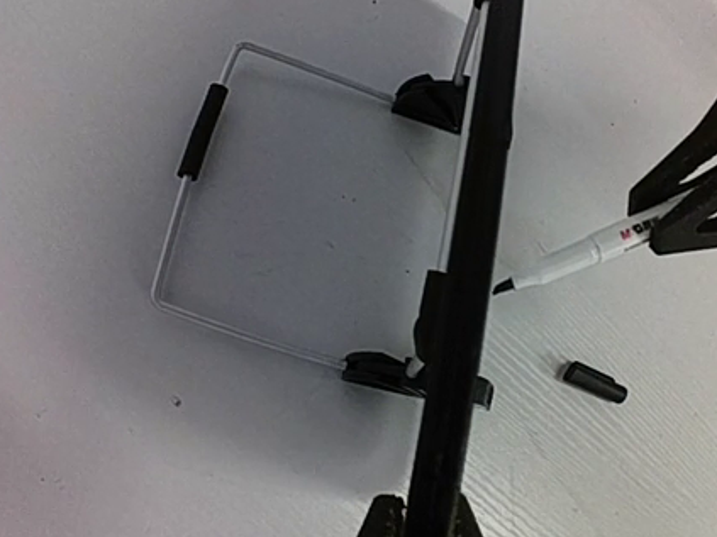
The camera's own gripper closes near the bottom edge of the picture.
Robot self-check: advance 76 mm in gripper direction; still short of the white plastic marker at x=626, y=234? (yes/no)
yes
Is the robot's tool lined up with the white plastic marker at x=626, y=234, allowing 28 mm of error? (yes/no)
no
